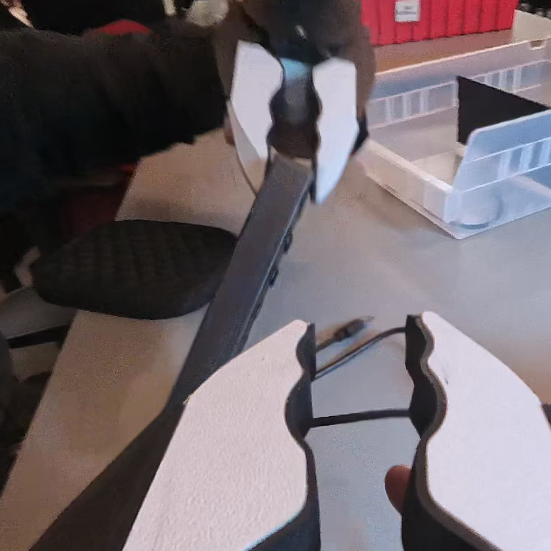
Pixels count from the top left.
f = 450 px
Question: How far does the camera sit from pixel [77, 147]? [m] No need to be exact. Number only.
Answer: 0.46

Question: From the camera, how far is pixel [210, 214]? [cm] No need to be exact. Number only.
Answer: 55

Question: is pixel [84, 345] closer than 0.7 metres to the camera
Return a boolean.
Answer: True

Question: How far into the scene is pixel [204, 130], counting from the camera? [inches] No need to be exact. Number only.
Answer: 18

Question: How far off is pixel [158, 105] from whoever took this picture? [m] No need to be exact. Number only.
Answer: 0.44

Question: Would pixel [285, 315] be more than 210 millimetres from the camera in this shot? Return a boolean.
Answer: True

